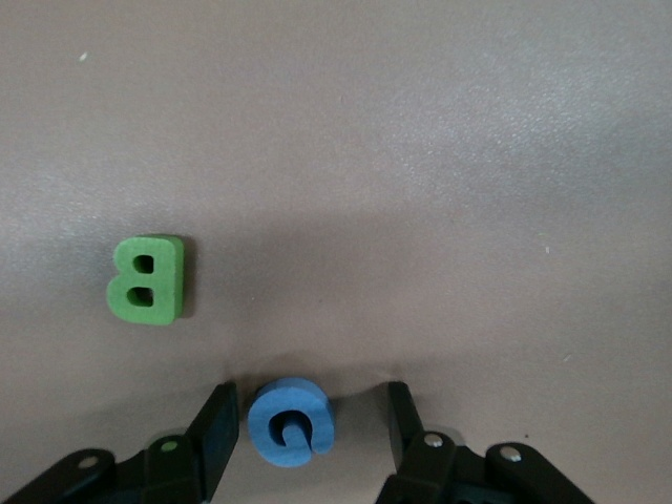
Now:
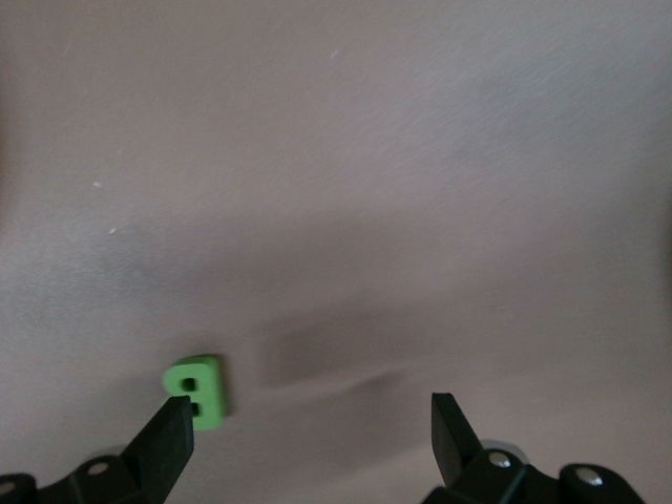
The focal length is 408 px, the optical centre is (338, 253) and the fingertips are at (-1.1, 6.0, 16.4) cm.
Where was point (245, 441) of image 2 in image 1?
[198, 350]
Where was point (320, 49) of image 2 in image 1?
out of view
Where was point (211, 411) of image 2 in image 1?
[165, 302]
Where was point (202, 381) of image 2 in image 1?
[162, 262]
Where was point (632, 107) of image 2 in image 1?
out of view
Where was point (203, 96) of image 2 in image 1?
out of view
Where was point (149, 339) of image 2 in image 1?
[109, 202]
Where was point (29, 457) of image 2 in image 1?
out of view
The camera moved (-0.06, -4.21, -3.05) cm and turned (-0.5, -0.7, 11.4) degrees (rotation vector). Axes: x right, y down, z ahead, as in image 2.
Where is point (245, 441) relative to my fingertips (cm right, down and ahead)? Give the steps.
In image 1: (198, 350)
Lens distortion: small
Corrected for the turn = (198, 350) rotated by (0.5, 0.7, -11.4) degrees = (225, 371)
Disparity in y = 371 - 441 = -70 px
Pixels from centre = 371 - 253 = 118 px
Depth = (focal length * move down - pixels from centre * move ahead) / disparity = (408 * (-4.21) - 118 * (-3.05)) / (-70) = (-1717.68 - (-359.9)) / (-70) = -1357.78 / (-70) = 19.4 cm
Right of the camera = (x - centre x) * depth / focal length = (245 - 338) * 19.4 / 408 = -4.4 cm
Down from the camera = (y - centre y) * depth / focal length = (441 - 253) * 19.4 / 408 = 8.9 cm
From the fingertips = (right, down, depth) - fingertips = (-4.4, 8.9, 19.4) - (-1.1, 6.0, 16.4) = (-3.3, 2.9, 3.0) cm
Would closing now pinch that exact spot? no
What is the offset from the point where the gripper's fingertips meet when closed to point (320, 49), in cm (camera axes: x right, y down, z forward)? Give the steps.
In image 1: out of view, so can't triangulate
Depth by eye ≈ 16.4 cm
Right of the camera = (x - centre x) * depth / focal length = (320 - 338) * 16.4 / 408 = -0.7 cm
Down from the camera = (y - centre y) * depth / focal length = (49 - 253) * 16.4 / 408 = -8.2 cm
From the fingertips = (right, down, depth) - fingertips = (-0.7, -8.2, 16.4) - (-1.1, 6.0, 16.4) = (0.4, -14.2, 0.0) cm
Would closing now pinch that exact spot? no
